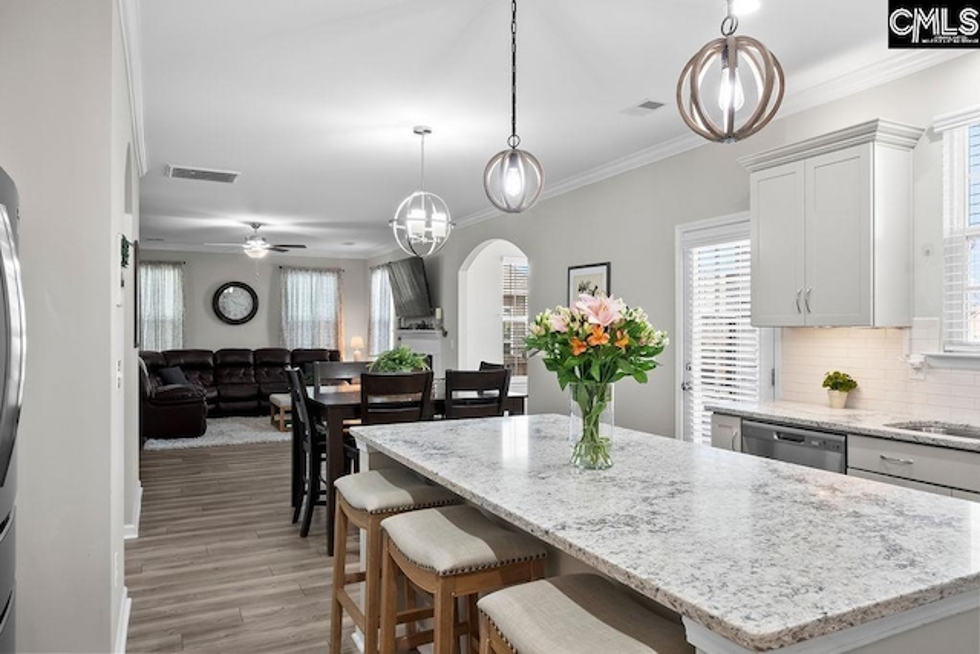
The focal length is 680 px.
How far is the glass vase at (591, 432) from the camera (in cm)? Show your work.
Opposite edges: (591, 383), (592, 470)
True span ≈ 25.0 cm
Span in pixels = √((592 − 591)² + (470 − 383)²) = 87 px
Depth = focal length × true span / span in pixels = 680 × 25.0 / 87 = 195.4 cm
